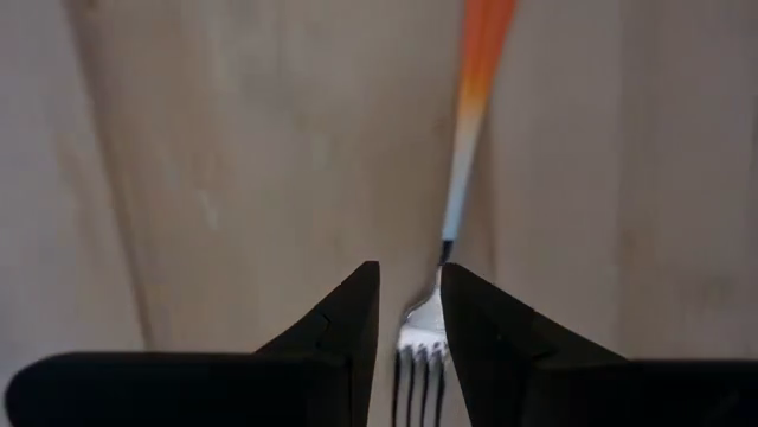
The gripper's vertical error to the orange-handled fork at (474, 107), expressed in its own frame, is 45 millimetres up.
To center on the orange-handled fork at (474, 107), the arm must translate right.
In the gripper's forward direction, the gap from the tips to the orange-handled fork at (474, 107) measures 45 millimetres.
